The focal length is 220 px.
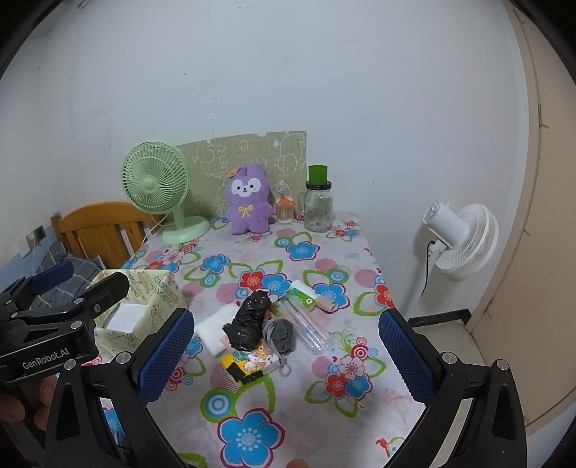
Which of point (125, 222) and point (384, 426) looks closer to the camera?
point (384, 426)

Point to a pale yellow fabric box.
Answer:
[144,306]

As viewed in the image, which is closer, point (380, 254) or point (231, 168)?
point (231, 168)

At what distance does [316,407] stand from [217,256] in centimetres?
43.2

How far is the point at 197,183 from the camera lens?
72.8 centimetres

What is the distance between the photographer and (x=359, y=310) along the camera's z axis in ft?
1.24

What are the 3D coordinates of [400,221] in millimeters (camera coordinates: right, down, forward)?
(430, -96, 757)

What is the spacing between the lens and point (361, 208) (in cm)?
74.5

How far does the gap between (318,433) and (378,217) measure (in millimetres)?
714

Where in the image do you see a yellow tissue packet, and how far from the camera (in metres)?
[248, 361], 0.281 metres

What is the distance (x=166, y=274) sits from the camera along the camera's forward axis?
1.135 ft

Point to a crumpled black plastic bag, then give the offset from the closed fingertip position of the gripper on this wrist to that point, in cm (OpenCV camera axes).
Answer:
(248, 322), offset (-5.7, 7.6, 18.4)

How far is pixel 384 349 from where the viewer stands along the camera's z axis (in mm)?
300

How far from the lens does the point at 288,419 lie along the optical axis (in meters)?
0.22

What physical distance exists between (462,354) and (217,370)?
1.35 meters

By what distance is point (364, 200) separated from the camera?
2.385 feet

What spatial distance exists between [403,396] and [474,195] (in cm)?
87.3

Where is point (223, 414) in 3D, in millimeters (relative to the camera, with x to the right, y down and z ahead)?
(-84, 225, 225)

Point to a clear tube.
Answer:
(306,325)

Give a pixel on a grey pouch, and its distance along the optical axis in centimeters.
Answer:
(280, 334), 29.4 centimeters

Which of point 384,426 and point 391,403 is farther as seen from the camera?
point 391,403

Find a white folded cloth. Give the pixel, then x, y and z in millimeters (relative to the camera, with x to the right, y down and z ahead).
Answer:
(212, 332), at (-119, 139, 325)

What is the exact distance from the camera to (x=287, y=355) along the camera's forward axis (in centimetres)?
31.0
